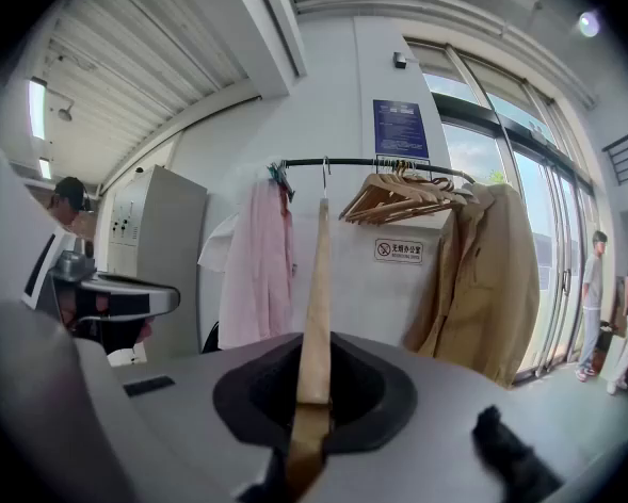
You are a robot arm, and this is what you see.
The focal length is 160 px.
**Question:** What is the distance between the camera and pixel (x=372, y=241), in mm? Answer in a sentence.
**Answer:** Looking through the camera, pixel (x=372, y=241) is about 781 millimeters away.

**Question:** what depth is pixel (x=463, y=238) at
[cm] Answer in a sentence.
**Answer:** Pixel (x=463, y=238) has a depth from the camera of 49.0 centimeters.

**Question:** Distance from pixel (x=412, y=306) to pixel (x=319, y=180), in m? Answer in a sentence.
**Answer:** The straight-line distance between pixel (x=319, y=180) and pixel (x=412, y=306) is 0.833 meters.

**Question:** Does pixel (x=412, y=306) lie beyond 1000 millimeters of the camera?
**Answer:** Nope.

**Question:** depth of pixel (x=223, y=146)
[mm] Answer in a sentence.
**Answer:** Pixel (x=223, y=146) appears at a camera distance of 1098 millimeters.

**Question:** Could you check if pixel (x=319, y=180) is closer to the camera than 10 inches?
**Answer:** Nope.

